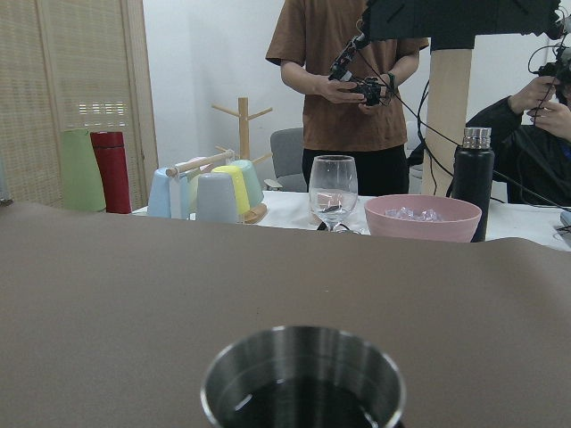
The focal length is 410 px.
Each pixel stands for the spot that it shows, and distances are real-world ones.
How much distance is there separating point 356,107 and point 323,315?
122.6 cm

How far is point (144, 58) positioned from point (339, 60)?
1.17 metres

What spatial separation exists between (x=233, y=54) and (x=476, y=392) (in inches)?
98.97

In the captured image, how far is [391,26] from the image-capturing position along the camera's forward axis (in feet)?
3.40

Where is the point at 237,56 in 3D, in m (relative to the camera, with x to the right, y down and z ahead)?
(-0.289, -0.959, 2.486)

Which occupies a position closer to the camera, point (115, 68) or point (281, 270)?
point (281, 270)

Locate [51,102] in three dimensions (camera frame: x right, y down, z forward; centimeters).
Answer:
(-82.6, -40.0, 145.7)

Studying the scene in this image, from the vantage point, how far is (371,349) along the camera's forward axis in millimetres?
109

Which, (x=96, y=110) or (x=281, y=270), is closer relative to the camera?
(x=281, y=270)

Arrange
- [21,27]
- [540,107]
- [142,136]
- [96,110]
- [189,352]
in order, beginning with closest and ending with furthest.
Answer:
[189,352], [540,107], [21,27], [96,110], [142,136]

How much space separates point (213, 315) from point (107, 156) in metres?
0.57

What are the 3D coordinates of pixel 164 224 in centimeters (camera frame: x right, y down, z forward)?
(-18.3, 1.2, 62.4)

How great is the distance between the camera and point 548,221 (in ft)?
3.20

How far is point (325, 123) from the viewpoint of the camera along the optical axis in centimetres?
151.5

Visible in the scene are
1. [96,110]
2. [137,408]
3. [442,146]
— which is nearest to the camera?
[137,408]

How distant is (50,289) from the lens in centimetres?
41.2

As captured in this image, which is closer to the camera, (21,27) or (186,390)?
(186,390)

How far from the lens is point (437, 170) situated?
107.3cm

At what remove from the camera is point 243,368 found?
0.11 metres

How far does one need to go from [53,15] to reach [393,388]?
1741mm

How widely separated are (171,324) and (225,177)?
38.4 cm

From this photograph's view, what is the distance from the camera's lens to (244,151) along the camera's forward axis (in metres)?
1.07

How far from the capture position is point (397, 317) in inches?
13.79
